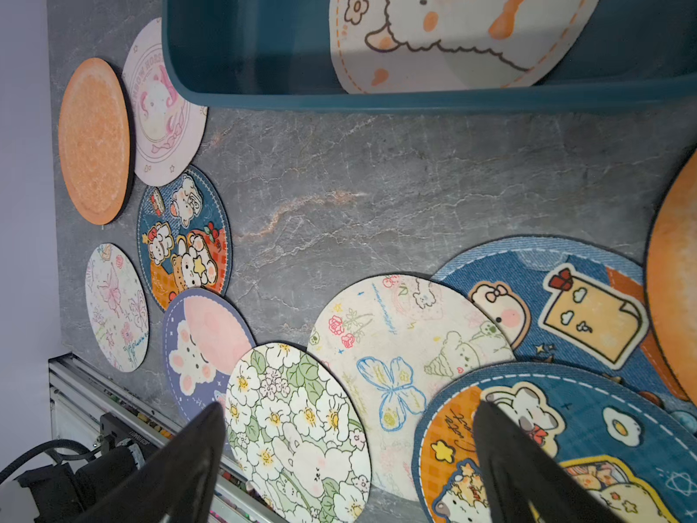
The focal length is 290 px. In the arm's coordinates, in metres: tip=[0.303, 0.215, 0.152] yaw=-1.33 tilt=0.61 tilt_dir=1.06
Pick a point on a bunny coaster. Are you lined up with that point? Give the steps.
Bunny coaster: at (400, 334)
Spot straight below the gripper: (432, 320)
Gap right in the image ≈ -0.025 m
Gap up in the image ≈ -0.013 m
Image right, in the arm's axes = (cos(yaw), sin(yaw)) = (cos(-1.33), sin(-1.33)) = (0.238, -0.971)
Image up, in the arm's axes = (-sin(yaw), cos(yaw)) = (0.971, 0.238)
Move = gap right × image right + gap up × image up = -0.025 × (0.238, -0.971) + (-0.013) × (0.971, 0.238) = (-0.019, 0.021) m
Target = tip + move = (0.303, 0.215) + (-0.019, 0.021) = (0.284, 0.236) m
Length of the move = √((-0.019)² + 0.021²) = 0.028 m
Lined up (within 0.02 m)? 0.028 ≥ 0.02, so no
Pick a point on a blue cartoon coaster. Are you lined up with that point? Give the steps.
Blue cartoon coaster: at (185, 246)
Spot straight below the gripper: (432, 320)
Gap right in the image ≈ -0.288 m
Gap up in the image ≈ 0.047 m
Image right, in the arm's axes = (cos(yaw), sin(yaw)) = (cos(-1.33), sin(-1.33)) = (0.238, -0.971)
Image up, in the arm's axes = (-sin(yaw), cos(yaw)) = (0.971, 0.238)
Move = gap right × image right + gap up × image up = -0.288 × (0.238, -0.971) + 0.047 × (0.971, 0.238) = (-0.023, 0.291) m
Target = tip + move = (0.303, 0.215) + (-0.023, 0.291) = (0.280, 0.506) m
Length of the move = √((-0.023)² + 0.291²) = 0.292 m
Lined up (within 0.02 m)? 0.292 ≥ 0.02, so no
